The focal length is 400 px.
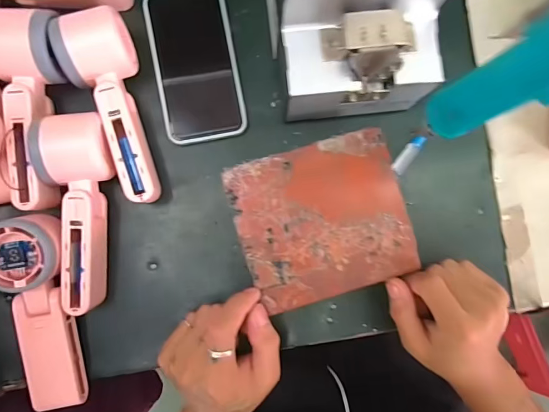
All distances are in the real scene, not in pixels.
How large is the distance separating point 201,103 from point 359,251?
0.656 ft

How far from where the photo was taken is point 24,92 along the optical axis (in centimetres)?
33.3

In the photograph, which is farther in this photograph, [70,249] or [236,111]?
[236,111]

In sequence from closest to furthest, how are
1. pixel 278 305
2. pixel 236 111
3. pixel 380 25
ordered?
pixel 380 25
pixel 278 305
pixel 236 111

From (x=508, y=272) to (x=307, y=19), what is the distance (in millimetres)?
299

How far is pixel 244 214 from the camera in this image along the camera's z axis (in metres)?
0.336

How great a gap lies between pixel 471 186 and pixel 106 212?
1.133 feet

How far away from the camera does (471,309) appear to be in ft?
1.032

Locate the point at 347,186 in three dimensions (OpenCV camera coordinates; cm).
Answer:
(6.3, -1.7, 34.2)

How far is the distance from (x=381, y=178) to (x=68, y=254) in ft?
0.890

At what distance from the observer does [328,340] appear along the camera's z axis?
14.68 inches

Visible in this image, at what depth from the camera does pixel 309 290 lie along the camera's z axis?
0.333 metres

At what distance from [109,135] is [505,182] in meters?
0.368

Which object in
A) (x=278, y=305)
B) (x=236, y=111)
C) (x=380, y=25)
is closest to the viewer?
(x=380, y=25)

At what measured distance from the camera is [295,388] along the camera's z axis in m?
0.601

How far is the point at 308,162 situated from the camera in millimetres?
342

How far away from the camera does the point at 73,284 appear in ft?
1.095

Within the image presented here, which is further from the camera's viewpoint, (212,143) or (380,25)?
(212,143)

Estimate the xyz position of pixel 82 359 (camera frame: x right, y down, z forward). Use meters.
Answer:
(-0.173, 0.138, 0.358)

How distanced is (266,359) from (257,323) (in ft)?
0.105

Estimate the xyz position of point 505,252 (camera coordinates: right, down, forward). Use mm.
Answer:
(225, 45, 379)

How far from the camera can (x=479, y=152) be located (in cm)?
38.3

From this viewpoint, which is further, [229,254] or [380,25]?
[229,254]
